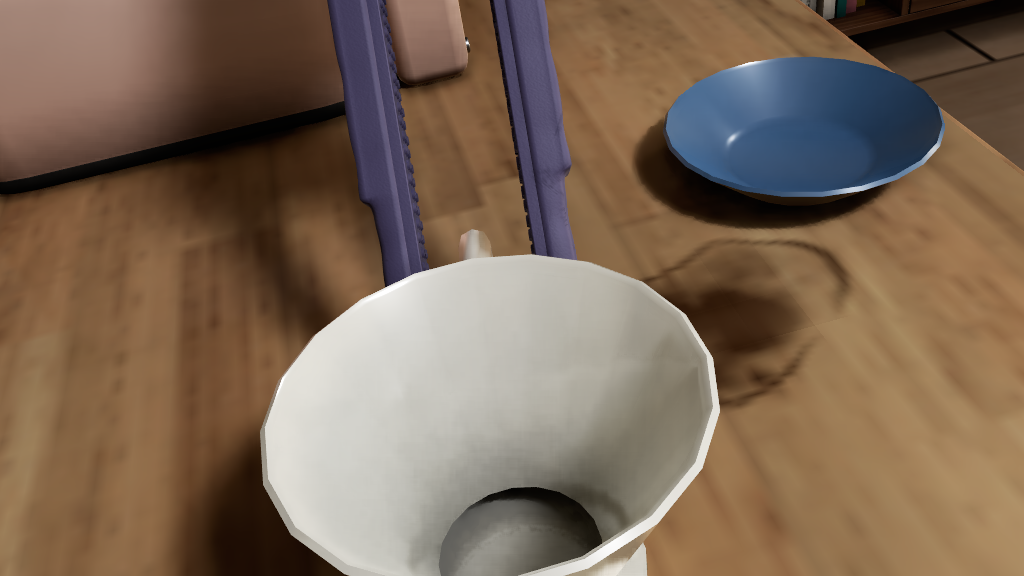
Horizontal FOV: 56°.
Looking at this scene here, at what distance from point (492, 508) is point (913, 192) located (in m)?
0.20

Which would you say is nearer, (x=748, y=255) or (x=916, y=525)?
(x=916, y=525)

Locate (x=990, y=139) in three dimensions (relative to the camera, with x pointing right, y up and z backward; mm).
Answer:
(971, 301, -1966)

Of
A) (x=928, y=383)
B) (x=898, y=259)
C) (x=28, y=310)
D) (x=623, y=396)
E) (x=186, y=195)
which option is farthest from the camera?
(x=186, y=195)

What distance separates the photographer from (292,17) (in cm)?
43.6

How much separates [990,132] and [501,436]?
2019 mm

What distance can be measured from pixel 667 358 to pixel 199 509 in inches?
6.05

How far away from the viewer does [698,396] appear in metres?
0.20

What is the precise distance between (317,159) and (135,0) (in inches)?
3.97

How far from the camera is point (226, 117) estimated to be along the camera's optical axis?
0.46 metres

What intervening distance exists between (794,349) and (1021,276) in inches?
3.24

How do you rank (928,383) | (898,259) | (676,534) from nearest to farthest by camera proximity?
(676,534) → (928,383) → (898,259)

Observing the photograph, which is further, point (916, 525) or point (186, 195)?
point (186, 195)

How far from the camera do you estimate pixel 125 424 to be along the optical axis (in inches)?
12.71

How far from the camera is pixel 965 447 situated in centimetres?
26.9

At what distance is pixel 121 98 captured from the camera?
1.440 ft

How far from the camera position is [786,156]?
0.39 m

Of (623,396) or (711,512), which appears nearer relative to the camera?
(623,396)

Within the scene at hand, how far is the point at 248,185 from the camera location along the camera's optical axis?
0.43 m

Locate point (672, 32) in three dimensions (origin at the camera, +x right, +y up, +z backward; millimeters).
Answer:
(82, 130, -493)

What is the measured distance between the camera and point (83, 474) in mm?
308

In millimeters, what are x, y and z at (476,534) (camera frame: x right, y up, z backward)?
(-10, -67, -265)

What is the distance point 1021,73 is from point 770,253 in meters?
2.13
